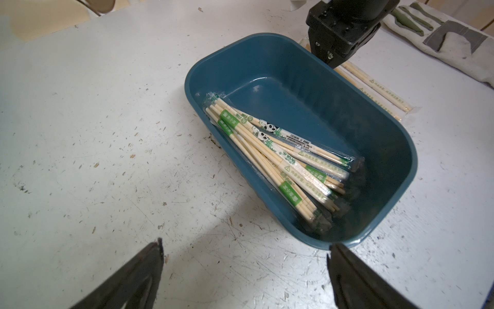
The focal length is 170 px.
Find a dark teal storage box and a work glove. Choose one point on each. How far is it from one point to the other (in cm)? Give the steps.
Dark teal storage box: pixel (271, 77), depth ≈ 29.9 cm
Work glove: pixel (440, 35), depth ≈ 34.2 cm
Offset across the image ≈ 35.4 cm
Depth offset = 34.2 - 29.9 = 4.3 cm
Distance = √(offset across the image² + depth offset²) = √(35.4² + 4.3²) = 35.7 cm
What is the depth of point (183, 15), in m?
0.378
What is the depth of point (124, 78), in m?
0.294
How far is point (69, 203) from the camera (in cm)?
20.6
